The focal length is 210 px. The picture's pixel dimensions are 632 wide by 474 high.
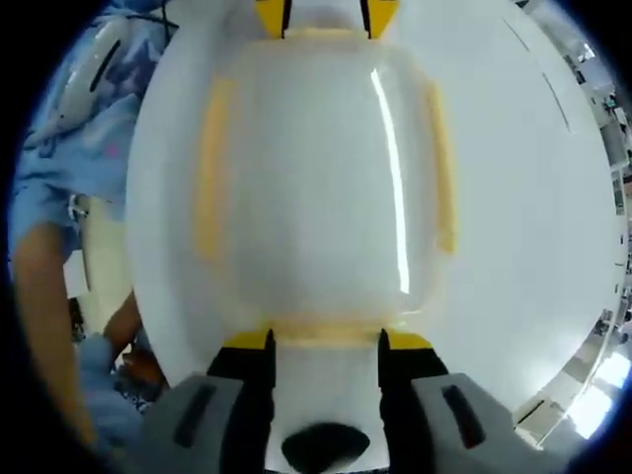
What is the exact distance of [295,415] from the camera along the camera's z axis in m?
0.124

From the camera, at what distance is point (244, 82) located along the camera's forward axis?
107 mm

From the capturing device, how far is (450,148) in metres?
0.112

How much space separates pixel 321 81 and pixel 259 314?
15.6 centimetres

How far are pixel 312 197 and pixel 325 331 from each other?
80 millimetres

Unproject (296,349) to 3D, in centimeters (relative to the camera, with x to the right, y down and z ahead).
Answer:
(-2.0, 7.0, 11.9)

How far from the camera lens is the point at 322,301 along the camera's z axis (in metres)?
0.117

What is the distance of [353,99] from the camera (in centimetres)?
10.9

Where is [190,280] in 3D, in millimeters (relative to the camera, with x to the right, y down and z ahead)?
(-93, 27, 116)

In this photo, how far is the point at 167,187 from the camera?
112mm

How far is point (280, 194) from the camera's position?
4.45 inches

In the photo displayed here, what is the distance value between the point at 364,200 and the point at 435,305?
0.082 meters

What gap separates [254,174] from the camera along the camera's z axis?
0.112 meters

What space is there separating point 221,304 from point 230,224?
0.170ft

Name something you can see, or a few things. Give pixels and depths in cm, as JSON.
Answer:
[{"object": "lid", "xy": [316, 188], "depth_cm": 11.3}]
